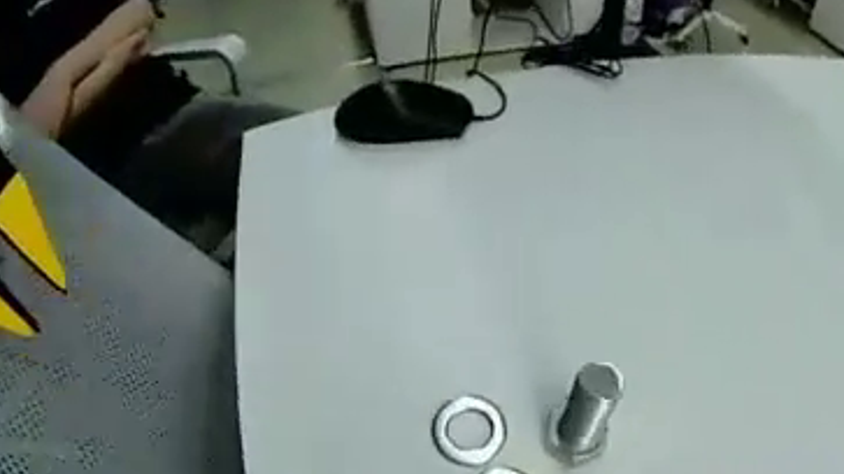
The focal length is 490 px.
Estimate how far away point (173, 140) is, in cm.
70.9
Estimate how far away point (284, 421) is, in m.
0.243
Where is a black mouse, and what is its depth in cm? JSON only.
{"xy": [389, 112], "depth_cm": 37.0}
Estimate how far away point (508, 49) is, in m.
2.115
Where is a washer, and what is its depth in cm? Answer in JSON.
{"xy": [473, 456], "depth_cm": 22.7}
